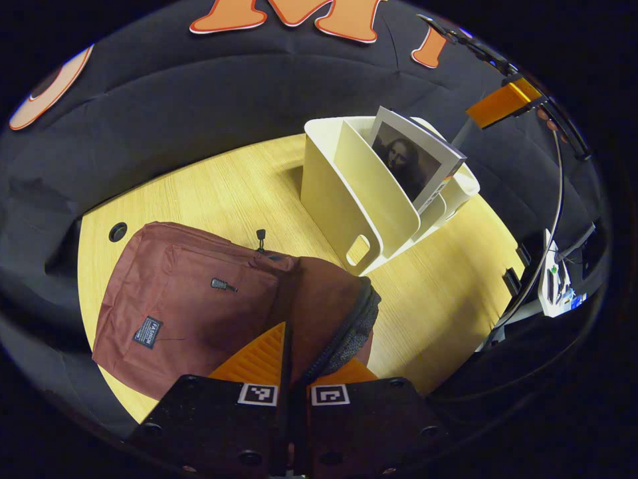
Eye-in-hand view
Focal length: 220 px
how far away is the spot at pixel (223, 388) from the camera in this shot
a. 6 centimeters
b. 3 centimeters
a
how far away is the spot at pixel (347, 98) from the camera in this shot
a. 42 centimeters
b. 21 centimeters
a
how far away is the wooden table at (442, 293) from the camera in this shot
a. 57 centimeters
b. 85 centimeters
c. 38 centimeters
c
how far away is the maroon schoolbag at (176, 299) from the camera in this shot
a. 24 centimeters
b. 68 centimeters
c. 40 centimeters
a
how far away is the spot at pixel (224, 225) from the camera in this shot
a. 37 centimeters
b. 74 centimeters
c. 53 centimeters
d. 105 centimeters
a
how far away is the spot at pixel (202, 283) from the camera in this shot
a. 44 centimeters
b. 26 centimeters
b
